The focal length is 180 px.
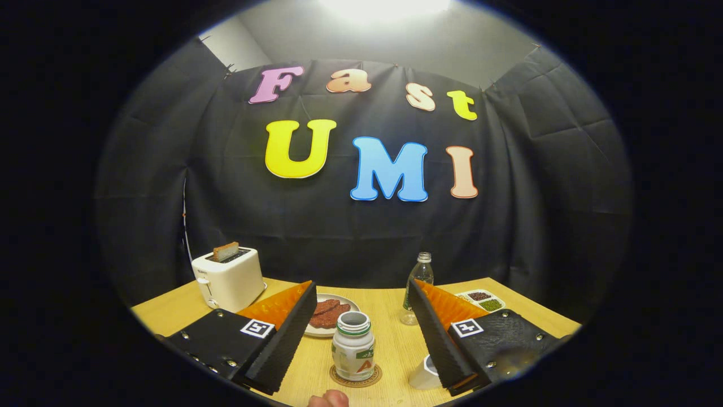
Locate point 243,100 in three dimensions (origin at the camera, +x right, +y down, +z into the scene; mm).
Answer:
(-648, -658, 621)

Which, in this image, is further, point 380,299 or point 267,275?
point 267,275

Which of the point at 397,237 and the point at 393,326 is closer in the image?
the point at 393,326

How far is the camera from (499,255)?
2.407ft

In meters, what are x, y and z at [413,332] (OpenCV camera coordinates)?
(0.104, 0.318, 0.328)

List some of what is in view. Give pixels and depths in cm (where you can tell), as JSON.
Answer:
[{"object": "white cup", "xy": [424, 373]}, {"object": "divided dish", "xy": [480, 300], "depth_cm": 42.1}, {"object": "white toaster", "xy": [228, 280], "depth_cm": 28.5}, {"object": "clear plastic bottle", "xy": [423, 271]}, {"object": "wooden table", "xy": [390, 317], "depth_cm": 39.8}, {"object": "round coaster", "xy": [360, 384]}]

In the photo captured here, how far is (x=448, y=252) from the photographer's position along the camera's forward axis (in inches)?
29.82

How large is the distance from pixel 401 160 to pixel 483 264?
0.71m

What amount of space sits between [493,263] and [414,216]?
523mm

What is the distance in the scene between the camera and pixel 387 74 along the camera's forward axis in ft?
2.42

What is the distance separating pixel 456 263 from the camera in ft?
2.51

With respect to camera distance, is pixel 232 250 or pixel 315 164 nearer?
pixel 232 250

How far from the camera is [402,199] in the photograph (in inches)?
29.07

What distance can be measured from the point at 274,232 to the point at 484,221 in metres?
0.94

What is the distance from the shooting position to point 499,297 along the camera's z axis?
44.0 centimetres

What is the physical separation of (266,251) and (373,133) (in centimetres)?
72.2

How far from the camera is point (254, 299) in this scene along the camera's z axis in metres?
0.37

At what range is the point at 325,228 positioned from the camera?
698 millimetres
